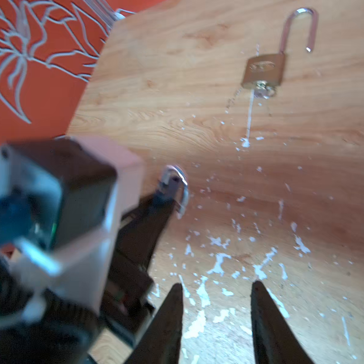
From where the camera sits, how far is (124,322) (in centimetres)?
12.7

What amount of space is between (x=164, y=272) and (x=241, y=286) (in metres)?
0.12

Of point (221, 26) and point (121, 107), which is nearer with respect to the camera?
point (221, 26)

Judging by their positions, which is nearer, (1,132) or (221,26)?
(221,26)

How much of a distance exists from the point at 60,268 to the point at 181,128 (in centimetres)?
31.1

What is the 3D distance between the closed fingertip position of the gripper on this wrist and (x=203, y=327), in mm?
194

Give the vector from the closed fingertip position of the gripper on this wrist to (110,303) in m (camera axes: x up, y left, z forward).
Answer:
(-0.019, 0.056, 0.036)

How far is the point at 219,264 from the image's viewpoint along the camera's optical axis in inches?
10.15

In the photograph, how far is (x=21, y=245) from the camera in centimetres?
9.1

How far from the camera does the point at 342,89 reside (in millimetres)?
218

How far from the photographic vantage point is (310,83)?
0.24 m

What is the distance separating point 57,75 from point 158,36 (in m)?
0.34

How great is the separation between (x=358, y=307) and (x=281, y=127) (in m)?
0.20

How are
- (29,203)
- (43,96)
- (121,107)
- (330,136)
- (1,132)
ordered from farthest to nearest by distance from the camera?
1. (43,96)
2. (1,132)
3. (121,107)
4. (330,136)
5. (29,203)

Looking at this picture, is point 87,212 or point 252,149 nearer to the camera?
point 87,212

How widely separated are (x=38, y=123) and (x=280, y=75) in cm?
65.8

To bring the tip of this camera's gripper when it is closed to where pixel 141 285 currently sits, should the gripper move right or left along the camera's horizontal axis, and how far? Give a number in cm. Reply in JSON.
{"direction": "left", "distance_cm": 4.0}

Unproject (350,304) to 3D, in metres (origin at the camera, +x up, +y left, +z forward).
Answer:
(-0.107, -0.156, 0.167)

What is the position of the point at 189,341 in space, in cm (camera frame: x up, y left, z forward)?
(-18.1, -1.2, 25.6)

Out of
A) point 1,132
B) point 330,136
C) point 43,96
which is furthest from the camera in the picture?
point 43,96

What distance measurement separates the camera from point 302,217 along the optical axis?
0.692 ft

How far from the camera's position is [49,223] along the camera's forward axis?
0.08 meters

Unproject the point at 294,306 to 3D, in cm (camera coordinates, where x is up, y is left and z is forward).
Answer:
(-12.0, -11.6, 19.5)

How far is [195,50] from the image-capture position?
0.41 m

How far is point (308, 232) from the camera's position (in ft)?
0.67

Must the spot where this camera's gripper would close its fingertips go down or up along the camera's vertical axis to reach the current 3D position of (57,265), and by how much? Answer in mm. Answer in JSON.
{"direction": "up", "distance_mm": 18}

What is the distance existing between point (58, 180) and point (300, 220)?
224 mm
